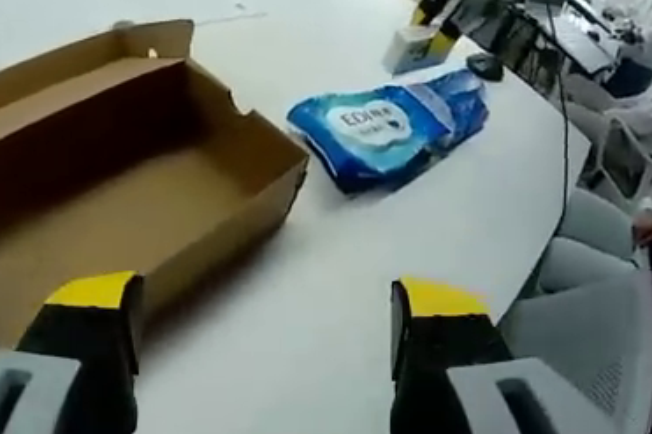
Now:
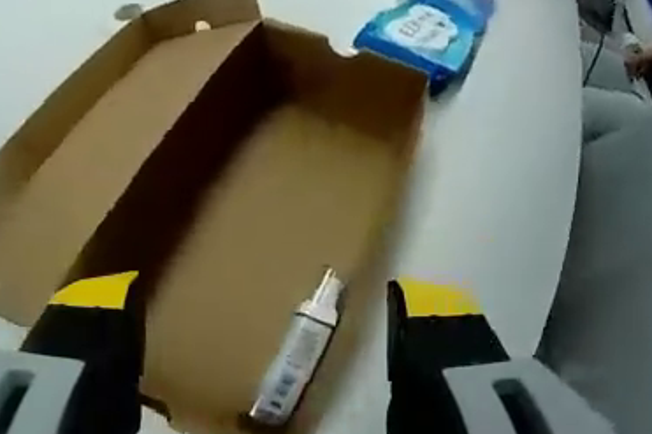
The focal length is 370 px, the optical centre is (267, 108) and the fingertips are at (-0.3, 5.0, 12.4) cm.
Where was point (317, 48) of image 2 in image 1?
[220, 98]
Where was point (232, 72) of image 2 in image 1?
[139, 95]
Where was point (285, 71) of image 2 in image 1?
[198, 114]
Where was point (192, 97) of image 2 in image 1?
[82, 98]
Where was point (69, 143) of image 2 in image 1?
[5, 108]
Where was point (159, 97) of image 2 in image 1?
[73, 92]
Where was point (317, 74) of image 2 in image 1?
[216, 123]
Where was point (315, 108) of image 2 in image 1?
[211, 155]
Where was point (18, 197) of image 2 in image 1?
out of view
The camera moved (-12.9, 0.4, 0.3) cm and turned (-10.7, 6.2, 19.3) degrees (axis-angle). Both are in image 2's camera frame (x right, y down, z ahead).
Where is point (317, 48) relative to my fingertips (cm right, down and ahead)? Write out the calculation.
Same point in image 1: (220, 98)
Lens distortion: small
Corrected for the turn = (220, 98) rotated by (10.7, -6.2, -19.3) degrees = (165, 52)
Shift in x = 165 - 317 = -152 px
Pixels from centre = 165 - 267 = -102 px
Depth = (focal length · move right - pixels from centre · move ahead) / shift = (370 · (-12.9) - (-102) · 0.3) / (-152) = (-4773 - (-30.6)) / (-152) = -4742.4 / (-152) = 31.2 cm
Right of the camera ≈ 4.3 cm
Down from the camera ≈ -5.2 cm
From the fingertips = (right, down, depth) - fingertips = (4.3, -5.2, 31.2) - (-0.3, 5.0, 12.4) = (4.6, -10.2, 18.8) cm
Would the fingertips close on that exact spot? no
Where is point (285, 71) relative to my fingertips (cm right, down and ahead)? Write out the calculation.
Same point in image 1: (198, 114)
Lens distortion: small
Corrected for the turn = (198, 114) rotated by (10.7, -6.2, -19.3) degrees = (150, 75)
Shift in x = 150 - 285 = -135 px
Pixels from centre = 150 - 267 = -117 px
Depth = (focal length · move right - pixels from centre · move ahead) / shift = (370 · (-12.9) - (-117) · 0.3) / (-135) = (-4773 - (-35.1)) / (-135) = -4737.9 / (-135) = 35.1 cm
Right of the camera = (x - centre x) · depth / focal length = (285 - 267) · 35.1 / 370 = 1.7 cm
Down from the camera = (y - centre y) · depth / focal length = (71 - 108) · 35.1 / 370 = -3.5 cm
From the fingertips = (right, down, depth) - fingertips = (1.7, -3.5, 35.1) - (-0.3, 5.0, 12.4) = (2.0, -8.5, 22.7) cm
Would the fingertips close on that exact spot? no
